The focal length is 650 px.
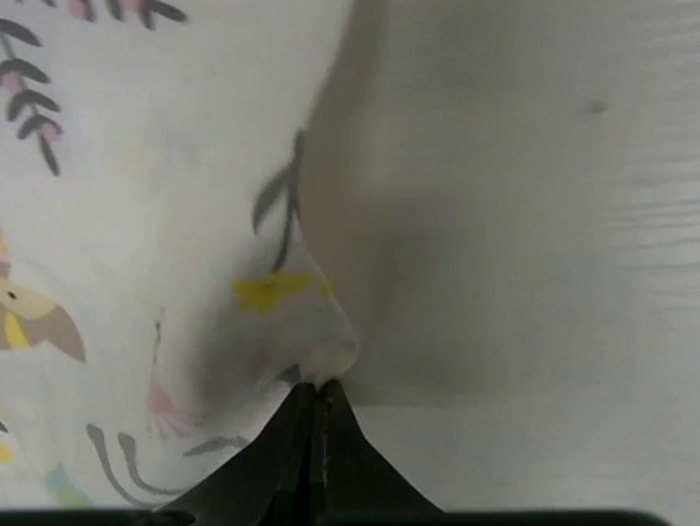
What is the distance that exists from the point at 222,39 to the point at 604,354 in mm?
92

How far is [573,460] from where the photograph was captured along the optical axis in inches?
5.53

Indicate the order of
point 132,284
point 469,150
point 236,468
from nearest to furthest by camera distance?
point 236,468, point 469,150, point 132,284

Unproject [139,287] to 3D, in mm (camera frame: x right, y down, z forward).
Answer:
(-48, 6, 147)

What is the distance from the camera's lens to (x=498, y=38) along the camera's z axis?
4.01 inches

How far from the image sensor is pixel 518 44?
10.2cm

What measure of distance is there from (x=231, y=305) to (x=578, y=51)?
0.279 feet

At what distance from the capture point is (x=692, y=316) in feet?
0.383

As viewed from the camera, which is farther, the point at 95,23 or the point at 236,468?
the point at 95,23

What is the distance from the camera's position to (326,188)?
122 millimetres

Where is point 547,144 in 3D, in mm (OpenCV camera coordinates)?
(33, -19, 108)

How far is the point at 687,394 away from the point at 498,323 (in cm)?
4.0

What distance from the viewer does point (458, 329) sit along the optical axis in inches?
5.14

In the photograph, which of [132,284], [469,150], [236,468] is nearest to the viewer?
[236,468]

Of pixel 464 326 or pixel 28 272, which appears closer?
pixel 464 326

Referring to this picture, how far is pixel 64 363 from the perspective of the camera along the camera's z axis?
6.63 inches

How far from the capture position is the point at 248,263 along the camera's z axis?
0.444ft

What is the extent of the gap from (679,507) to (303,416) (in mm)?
90

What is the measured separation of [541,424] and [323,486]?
7.1cm

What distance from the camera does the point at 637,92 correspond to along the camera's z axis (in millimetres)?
101

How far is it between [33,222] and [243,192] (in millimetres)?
54

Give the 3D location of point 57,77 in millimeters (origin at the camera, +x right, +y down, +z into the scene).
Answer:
(-56, -35, 125)

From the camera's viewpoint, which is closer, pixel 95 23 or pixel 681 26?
pixel 681 26
